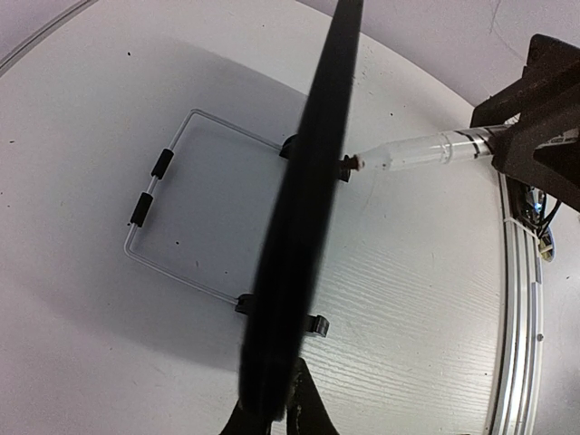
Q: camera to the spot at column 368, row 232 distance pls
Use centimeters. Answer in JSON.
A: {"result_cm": 29.9}
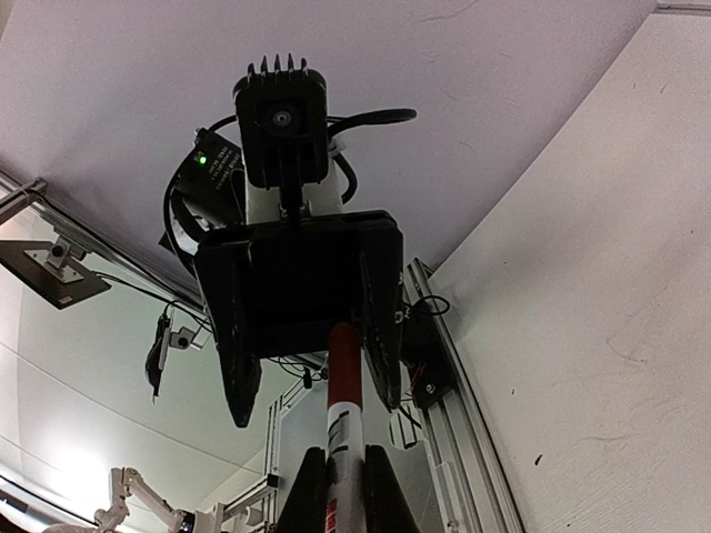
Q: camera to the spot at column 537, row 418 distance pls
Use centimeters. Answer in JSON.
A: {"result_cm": 36.8}
